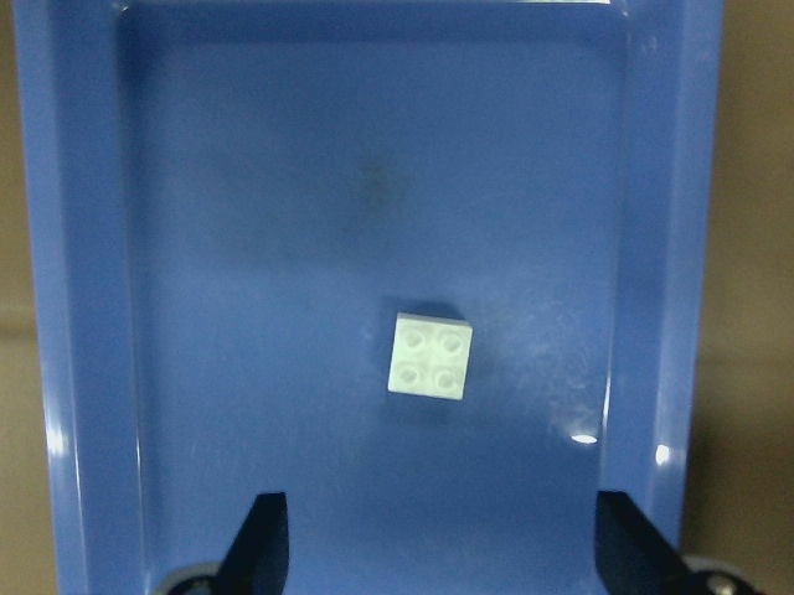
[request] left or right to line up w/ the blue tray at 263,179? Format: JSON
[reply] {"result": "left"}
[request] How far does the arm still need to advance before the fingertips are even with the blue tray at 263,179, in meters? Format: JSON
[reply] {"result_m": 0.109}
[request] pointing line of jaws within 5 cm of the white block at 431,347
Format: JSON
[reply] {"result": true}
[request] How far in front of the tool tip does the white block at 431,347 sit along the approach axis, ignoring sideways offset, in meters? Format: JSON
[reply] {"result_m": 0.092}
